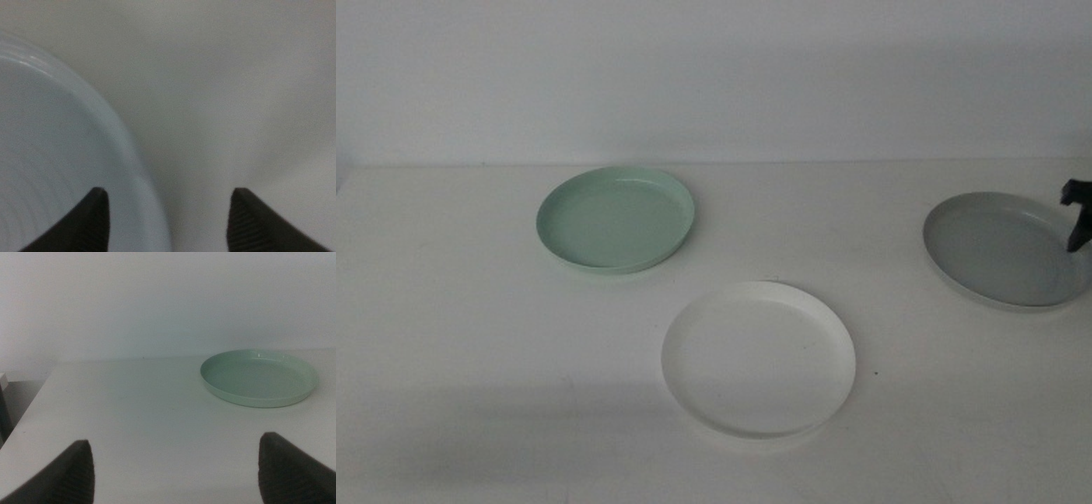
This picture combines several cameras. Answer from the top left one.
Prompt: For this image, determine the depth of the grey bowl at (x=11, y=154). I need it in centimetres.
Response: 15.8 centimetres

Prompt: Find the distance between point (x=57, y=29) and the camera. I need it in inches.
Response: 6.0 inches

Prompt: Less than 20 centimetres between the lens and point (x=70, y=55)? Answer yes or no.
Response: yes

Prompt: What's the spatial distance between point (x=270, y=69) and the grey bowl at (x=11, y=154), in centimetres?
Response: 13.1 centimetres

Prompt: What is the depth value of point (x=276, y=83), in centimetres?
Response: 14.3 centimetres

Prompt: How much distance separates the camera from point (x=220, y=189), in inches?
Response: 5.8 inches

